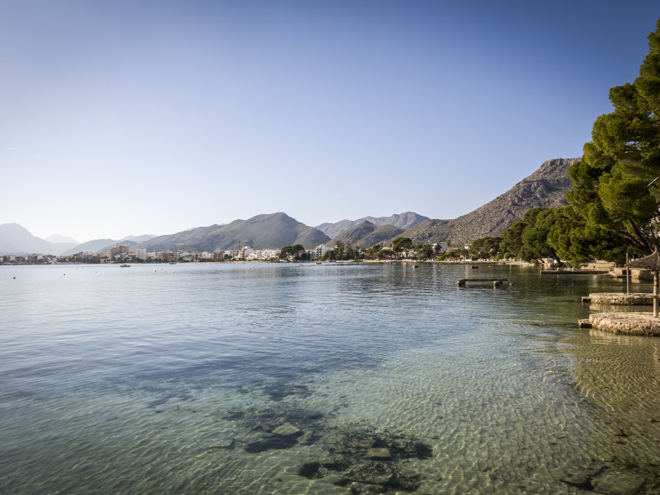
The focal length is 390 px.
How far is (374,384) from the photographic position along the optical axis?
1126cm

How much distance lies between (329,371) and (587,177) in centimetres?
3532

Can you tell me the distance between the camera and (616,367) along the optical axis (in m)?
12.2

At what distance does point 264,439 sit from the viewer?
776 cm

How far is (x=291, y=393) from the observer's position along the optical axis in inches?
418

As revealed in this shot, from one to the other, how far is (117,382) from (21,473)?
5395mm

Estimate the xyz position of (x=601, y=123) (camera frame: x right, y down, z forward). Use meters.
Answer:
(16.88, -7.70, 24.28)

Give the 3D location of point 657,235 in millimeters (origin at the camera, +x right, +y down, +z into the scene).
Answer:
(45454, -1612, 54197)

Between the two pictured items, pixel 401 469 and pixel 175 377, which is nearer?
pixel 401 469

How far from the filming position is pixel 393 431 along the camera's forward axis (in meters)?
8.05

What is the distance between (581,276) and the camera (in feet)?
209

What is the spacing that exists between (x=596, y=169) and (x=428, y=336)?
29149 millimetres

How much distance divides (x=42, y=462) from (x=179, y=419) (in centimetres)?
255

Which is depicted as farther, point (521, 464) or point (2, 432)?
point (2, 432)

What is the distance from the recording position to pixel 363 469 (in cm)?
654

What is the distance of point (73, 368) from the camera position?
44.9 ft

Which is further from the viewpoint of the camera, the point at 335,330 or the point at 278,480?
the point at 335,330

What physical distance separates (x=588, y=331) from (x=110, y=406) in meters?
19.5

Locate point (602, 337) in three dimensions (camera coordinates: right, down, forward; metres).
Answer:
(11.69, 3.88, 16.77)

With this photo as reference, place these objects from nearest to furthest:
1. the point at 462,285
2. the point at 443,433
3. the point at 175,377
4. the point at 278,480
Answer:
the point at 278,480 < the point at 443,433 < the point at 175,377 < the point at 462,285

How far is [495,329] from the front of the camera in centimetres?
2005

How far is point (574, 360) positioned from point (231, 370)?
11.6 metres

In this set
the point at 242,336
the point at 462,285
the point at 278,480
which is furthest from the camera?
the point at 462,285
